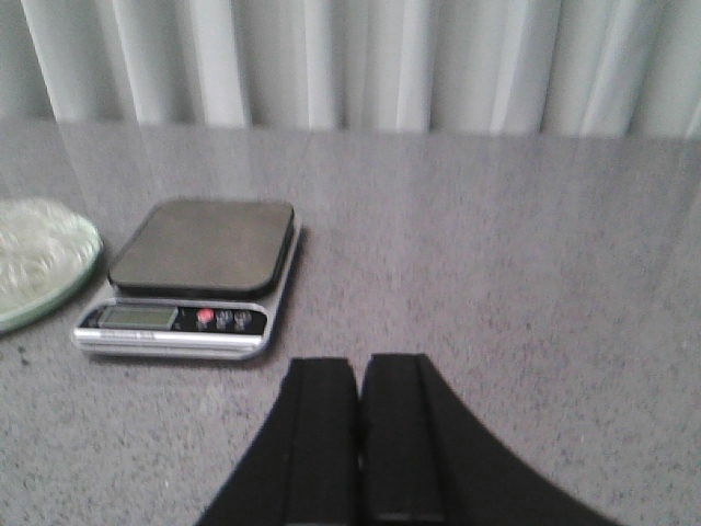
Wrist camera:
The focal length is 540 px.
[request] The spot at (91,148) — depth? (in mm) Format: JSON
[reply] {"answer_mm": 738}
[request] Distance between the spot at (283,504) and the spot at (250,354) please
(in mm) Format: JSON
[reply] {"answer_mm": 329}
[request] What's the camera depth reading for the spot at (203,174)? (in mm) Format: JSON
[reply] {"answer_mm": 669}
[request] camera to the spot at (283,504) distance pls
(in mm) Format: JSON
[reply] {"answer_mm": 69}
